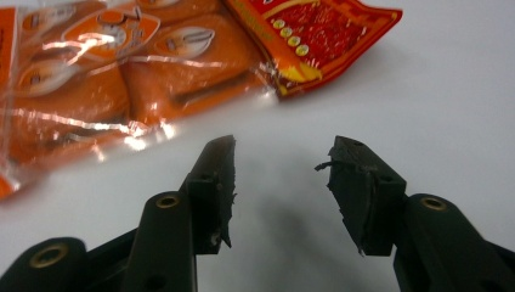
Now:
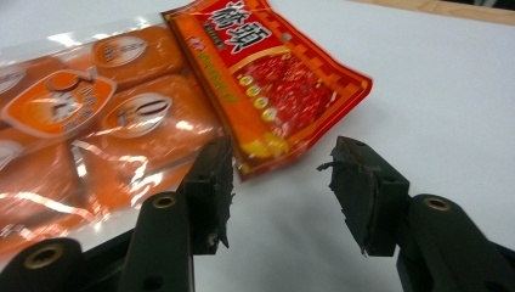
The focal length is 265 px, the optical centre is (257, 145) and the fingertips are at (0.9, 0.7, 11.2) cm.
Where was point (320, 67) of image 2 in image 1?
[349, 10]
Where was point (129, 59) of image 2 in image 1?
[170, 2]
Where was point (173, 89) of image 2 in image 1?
[214, 24]
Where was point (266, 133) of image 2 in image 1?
[301, 63]
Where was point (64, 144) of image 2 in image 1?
[119, 66]
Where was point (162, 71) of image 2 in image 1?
[202, 11]
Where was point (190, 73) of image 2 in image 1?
[228, 14]
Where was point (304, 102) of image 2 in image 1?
[335, 38]
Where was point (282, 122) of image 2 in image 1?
[314, 55]
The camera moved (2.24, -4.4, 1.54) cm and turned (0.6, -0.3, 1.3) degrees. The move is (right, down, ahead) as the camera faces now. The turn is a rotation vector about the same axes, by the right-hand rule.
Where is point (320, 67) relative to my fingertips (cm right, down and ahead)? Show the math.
In image 1: (349, 10)
Lens distortion: small
Corrected for the turn = (349, 10) rotated by (-0.6, 0.3, -1.3) degrees = (347, 11)
Parallax in y = 11 − 67 = -56 px
Pixels from centre = 11 − 145 = -134 px
Depth = (focal length × move down − pixels from centre × move ahead) ÷ parallax = (265 × (-4.4) − (-134) × 1.54) ÷ (-56) = (-1166 − (-206.36)) ÷ (-56) = -959.64 ÷ (-56) = 17.1 cm
Right of the camera = (x − centre x) × depth ÷ focal length = (320 − 257) × 17.1 ÷ 265 = 4.1 cm
Down from the camera = (y − centre y) × depth ÷ focal length = (67 − 145) × 17.1 ÷ 265 = -5.0 cm
From the fingertips = (right, down, depth) − fingertips = (4.1, -5.0, 17.1) − (0.9, 0.7, 11.2) = (3.2, -5.7, 5.9) cm
Is that point where the fingertips would close? no
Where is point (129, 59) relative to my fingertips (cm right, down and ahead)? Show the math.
In image 1: (170, 2)
Lens distortion: small
Corrected for the turn = (170, 2) rotated by (-0.6, 0.3, -1.3) degrees = (169, 8)
Parallax in y = 8 − 59 = -51 px
Pixels from centre = 8 − 145 = -137 px
Depth = (focal length × move down − pixels from centre × move ahead) ÷ parallax = (265 × (-4.4) − (-137) × 1.54) ÷ (-51) = (-1166 − (-210.98)) ÷ (-51) = -955.02 ÷ (-51) = 18.7 cm
Right of the camera = (x − centre x) × depth ÷ focal length = (129 − 257) × 18.7 ÷ 265 = -9.0 cm
Down from the camera = (y − centre y) × depth ÷ focal length = (59 − 145) × 18.7 ÷ 265 = -6.1 cm
From the fingertips = (right, down, depth) − fingertips = (-9.0, -6.1, 18.7) − (0.9, 0.7, 11.2) = (-9.9, -6.8, 7.5) cm
Is that point where the fingertips would close? no
